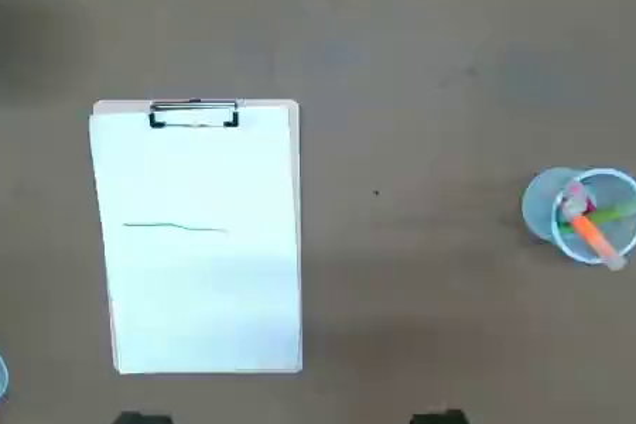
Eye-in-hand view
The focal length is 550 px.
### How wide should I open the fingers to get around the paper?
8.6 inches.

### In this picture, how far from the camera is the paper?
23.8 inches.

